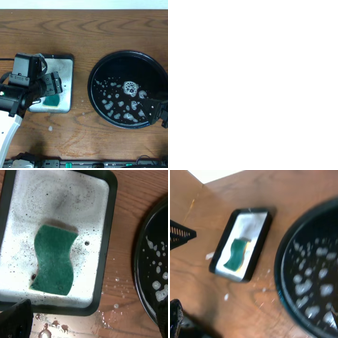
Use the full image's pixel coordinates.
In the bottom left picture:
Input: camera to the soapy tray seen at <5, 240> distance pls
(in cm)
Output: 25.7cm
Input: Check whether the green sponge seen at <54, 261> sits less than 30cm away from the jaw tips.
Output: yes
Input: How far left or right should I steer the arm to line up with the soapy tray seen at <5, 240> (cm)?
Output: left: 15.2cm
